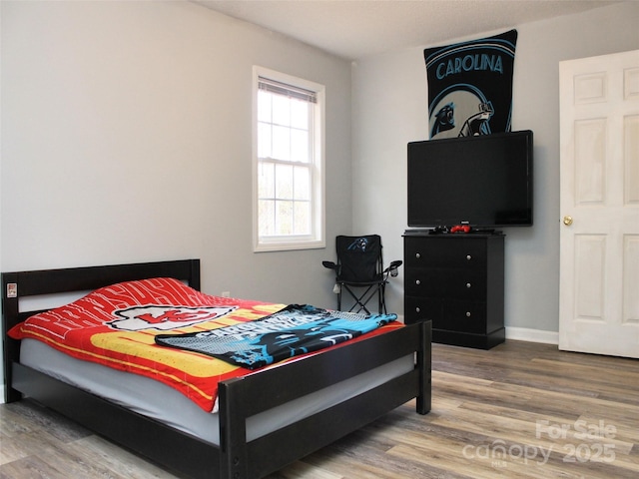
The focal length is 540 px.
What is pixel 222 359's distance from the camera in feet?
6.87

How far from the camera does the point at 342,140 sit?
553 cm

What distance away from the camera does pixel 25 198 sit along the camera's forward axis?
3162 millimetres

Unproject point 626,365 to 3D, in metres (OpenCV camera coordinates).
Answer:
(2.14, 0.88, 3.78)

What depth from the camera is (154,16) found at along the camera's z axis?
3.81 metres

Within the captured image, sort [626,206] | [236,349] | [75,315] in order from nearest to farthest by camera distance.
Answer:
[236,349]
[75,315]
[626,206]

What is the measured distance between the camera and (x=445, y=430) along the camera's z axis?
8.68 ft

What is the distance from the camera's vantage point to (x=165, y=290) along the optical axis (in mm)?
3523

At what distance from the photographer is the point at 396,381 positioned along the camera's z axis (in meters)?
2.69

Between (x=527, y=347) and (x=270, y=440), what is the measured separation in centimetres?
302

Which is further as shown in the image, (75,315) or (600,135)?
(600,135)

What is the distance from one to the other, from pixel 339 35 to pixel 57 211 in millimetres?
2849

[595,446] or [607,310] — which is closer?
[595,446]

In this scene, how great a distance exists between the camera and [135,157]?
12.2ft

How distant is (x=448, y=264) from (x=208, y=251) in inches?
76.8

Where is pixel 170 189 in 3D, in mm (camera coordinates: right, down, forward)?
(-1083, -366, 3943)

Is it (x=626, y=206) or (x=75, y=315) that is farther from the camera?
(x=626, y=206)

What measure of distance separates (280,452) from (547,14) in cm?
400

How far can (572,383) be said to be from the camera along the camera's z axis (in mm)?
3383

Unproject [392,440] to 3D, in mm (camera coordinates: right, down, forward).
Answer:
(343, 942, 2543)

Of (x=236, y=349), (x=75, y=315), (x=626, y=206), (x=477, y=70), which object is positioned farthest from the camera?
(x=477, y=70)

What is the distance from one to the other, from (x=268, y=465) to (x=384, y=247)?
143 inches

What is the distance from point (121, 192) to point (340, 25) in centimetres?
231
